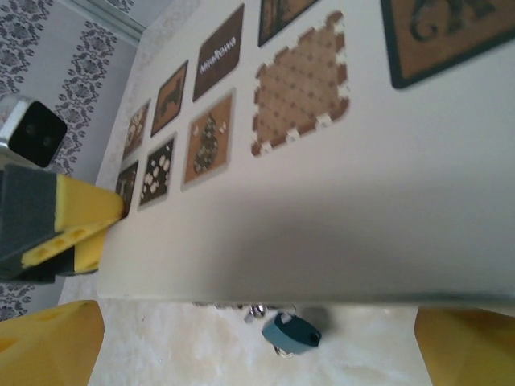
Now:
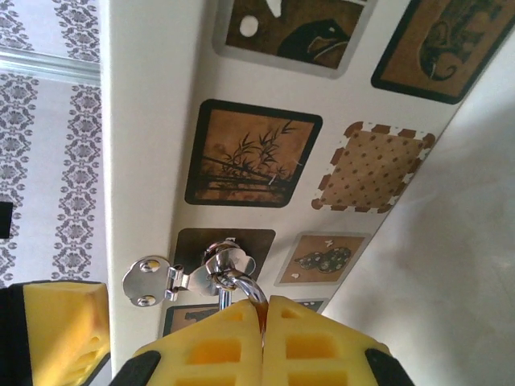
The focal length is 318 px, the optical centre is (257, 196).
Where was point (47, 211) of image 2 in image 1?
out of view
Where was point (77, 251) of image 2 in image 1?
out of view
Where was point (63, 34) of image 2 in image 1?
out of view
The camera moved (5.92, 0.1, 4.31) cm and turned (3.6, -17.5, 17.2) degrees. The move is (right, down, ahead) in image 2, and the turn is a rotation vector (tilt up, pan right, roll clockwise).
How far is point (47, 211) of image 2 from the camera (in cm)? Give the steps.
In image 1: out of view, so can't triangulate
Depth by eye ≈ 65.6 cm
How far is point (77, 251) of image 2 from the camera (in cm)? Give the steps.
In image 1: out of view, so can't triangulate
Depth by eye ≈ 66.1 cm
